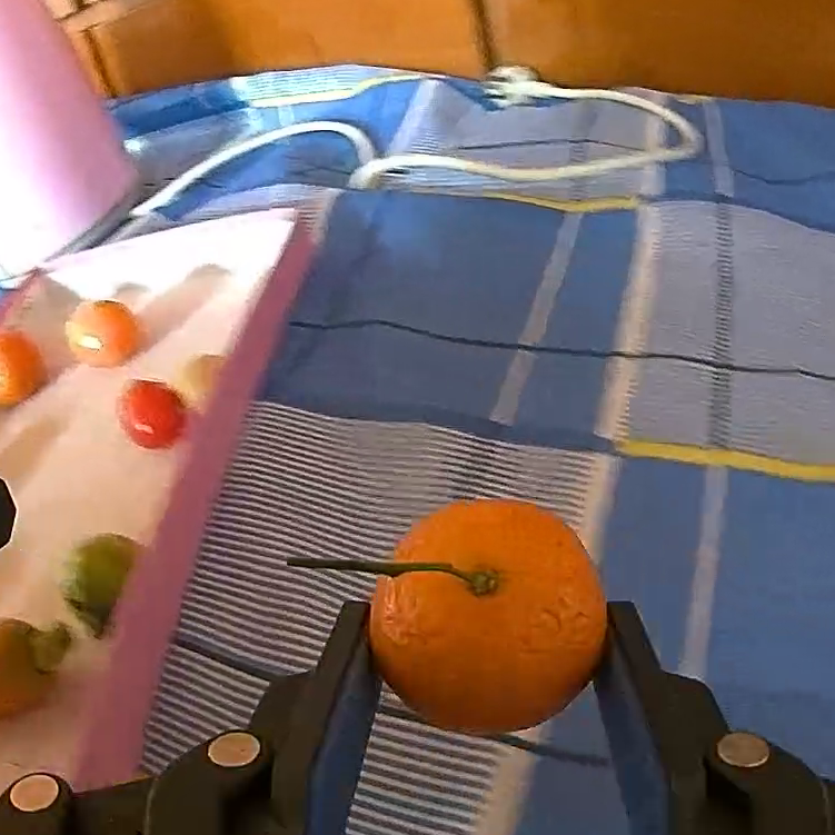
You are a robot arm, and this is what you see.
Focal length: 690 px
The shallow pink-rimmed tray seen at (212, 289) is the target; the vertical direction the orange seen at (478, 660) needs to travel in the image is up.
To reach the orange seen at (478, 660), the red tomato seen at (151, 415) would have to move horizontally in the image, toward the right.
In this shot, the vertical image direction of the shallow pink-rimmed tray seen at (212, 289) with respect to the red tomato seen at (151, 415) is up.
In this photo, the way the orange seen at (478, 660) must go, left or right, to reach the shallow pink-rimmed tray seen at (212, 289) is left.
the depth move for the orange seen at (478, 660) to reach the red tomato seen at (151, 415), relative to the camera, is farther
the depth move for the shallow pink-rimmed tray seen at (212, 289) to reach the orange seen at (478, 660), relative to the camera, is closer
